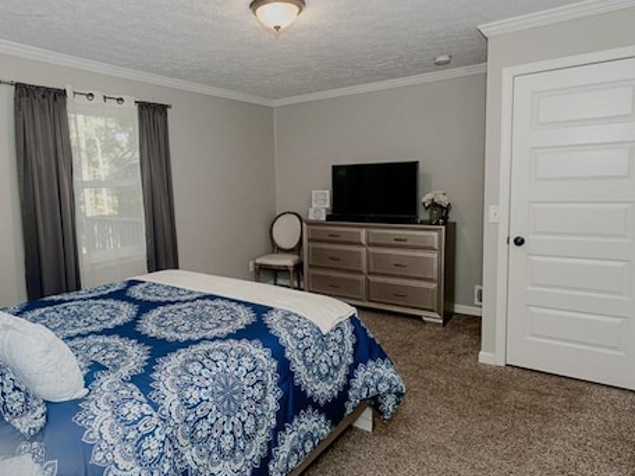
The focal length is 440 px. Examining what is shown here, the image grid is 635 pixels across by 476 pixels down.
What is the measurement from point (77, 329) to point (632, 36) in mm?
3484

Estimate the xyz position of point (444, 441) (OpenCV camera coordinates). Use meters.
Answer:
(0.66, 1.08, 2.45)

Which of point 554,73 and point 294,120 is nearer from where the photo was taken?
point 554,73

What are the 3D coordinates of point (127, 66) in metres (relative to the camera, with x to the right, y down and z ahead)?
(-1.63, -1.48, 3.57)

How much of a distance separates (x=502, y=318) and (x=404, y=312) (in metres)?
1.23

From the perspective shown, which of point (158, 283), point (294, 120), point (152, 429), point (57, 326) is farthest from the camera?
point (294, 120)

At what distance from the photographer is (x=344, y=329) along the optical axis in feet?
7.69

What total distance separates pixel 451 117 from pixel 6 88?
153 inches

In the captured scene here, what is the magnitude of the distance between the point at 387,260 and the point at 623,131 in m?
2.16

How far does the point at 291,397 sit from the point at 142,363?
652 millimetres

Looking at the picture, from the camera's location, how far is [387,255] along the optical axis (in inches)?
176

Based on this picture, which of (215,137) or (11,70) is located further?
(215,137)

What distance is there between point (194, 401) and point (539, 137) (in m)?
2.75

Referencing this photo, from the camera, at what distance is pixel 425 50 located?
362 centimetres

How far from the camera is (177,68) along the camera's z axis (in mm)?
3726

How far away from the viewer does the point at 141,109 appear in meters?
3.79

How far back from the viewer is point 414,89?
462cm

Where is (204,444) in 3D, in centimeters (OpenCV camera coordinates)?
(-40, 72, 150)

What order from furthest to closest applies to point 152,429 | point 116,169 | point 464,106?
1. point 464,106
2. point 116,169
3. point 152,429

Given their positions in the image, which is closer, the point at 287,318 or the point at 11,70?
the point at 287,318

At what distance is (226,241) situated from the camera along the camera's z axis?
4.92m

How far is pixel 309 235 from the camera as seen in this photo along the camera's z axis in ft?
16.2

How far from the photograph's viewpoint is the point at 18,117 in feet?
9.55
